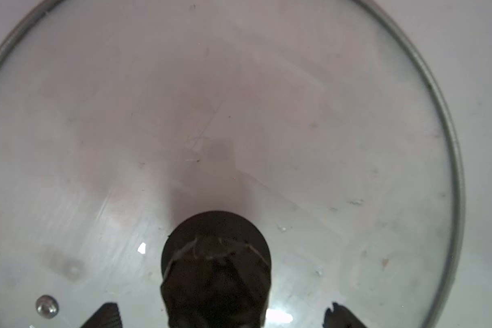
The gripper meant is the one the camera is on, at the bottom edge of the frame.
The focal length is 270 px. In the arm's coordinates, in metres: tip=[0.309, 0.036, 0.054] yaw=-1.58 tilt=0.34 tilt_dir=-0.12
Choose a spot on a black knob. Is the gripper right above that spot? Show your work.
Black knob: at (215, 281)
Spot straight below the gripper: (224, 322)
Error right in the picture ≈ -0.003 m
Error up in the picture ≈ 0.018 m
Picture right, in the arm's axes = (cos(yaw), sin(yaw)) = (cos(-1.58), sin(-1.58)) = (-0.009, -1.000)
Picture up, in the arm's axes = (-sin(yaw), cos(yaw)) = (1.000, -0.009)
Move = error right × picture right + error up × picture up = -0.003 × (-0.009, -1.000) + 0.018 × (1.000, -0.009) = (0.018, 0.003) m
Goal = tip + move = (0.309, 0.036) + (0.018, 0.003) = (0.327, 0.039) m
Distance to move = √(0.018² + 0.003²) = 0.018 m
Lined up (within 0.02 m)? 0.018 < 0.02, so yes
